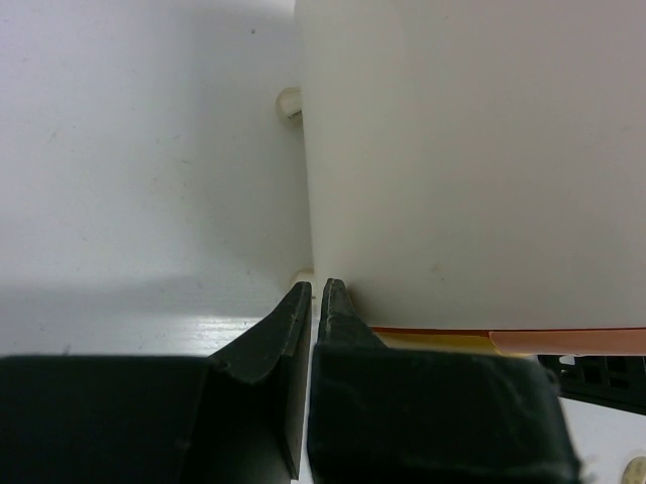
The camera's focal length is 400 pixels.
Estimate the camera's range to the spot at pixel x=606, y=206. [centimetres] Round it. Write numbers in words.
ten centimetres
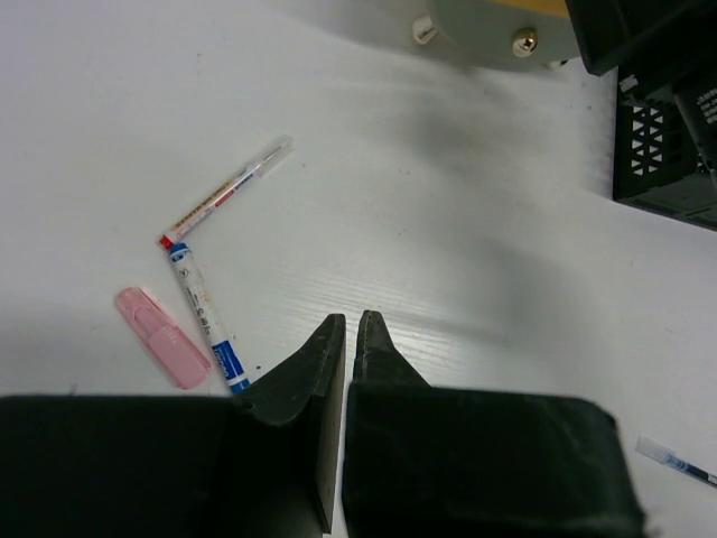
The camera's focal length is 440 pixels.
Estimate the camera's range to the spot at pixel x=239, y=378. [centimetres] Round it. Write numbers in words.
thirty-two centimetres
